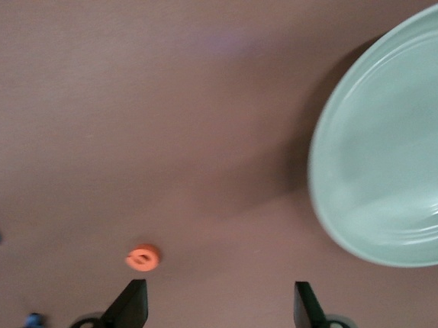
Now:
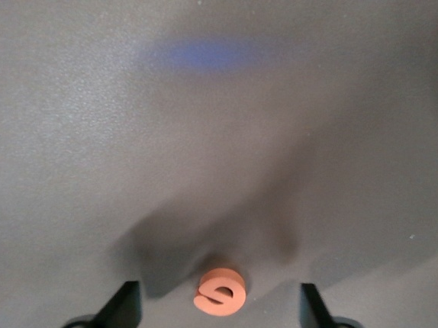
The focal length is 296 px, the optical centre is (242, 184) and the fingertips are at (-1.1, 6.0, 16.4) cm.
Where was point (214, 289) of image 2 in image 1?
[138, 255]
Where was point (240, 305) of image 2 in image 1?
[154, 266]
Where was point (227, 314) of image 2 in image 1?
[146, 270]
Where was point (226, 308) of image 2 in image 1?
[145, 267]
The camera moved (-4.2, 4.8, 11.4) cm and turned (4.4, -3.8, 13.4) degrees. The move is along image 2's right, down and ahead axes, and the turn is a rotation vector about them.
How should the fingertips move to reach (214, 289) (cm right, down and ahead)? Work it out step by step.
In image 1: (138, 255)
Lens distortion: small
Corrected for the turn = (138, 255) rotated by (-4.4, 3.8, -13.4) degrees = (179, 298)
Disparity in x = 179 - 214 = -35 px
Pixels from centre = 179 - 242 = -63 px
Depth = (focal length × move right - pixels from centre × move ahead) / disparity = (296 × (-4.2) - (-63) × 11.4) / (-35) = (-1243.2 - (-718.2)) / (-35) = -525 / (-35) = 15.0 cm
Right of the camera = (x - centre x) × depth / focal length = (214 - 242) × 15.0 / 296 = -1.4 cm
Down from the camera = (y - centre y) × depth / focal length = (289 - 184) × 15.0 / 296 = 5.3 cm
From the fingertips = (right, down, depth) - fingertips = (-1.4, 5.3, 15.0) - (-1.1, 6.0, 16.4) = (-0.3, -0.7, -1.4) cm
Between the fingers? yes
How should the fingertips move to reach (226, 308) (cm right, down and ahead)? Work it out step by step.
In image 1: (145, 267)
Lens distortion: small
Corrected for the turn = (145, 267) rotated by (-4.4, 3.8, -13.4) degrees = (188, 309)
Disparity in x = 188 - 226 = -38 px
Pixels from centre = 188 - 242 = -54 px
Depth = (focal length × move right - pixels from centre × move ahead) / disparity = (296 × (-4.2) - (-54) × 11.4) / (-38) = (-1243.2 - (-615.6)) / (-38) = -627.6 / (-38) = 16.5 cm
Right of the camera = (x - centre x) × depth / focal length = (226 - 242) × 16.5 / 296 = -0.9 cm
Down from the camera = (y - centre y) × depth / focal length = (308 - 184) × 16.5 / 296 = 6.9 cm
From the fingertips = (right, down, depth) - fingertips = (-0.9, 6.9, 16.5) - (-1.1, 6.0, 16.4) = (0.2, 0.9, 0.1) cm
Between the fingers? yes
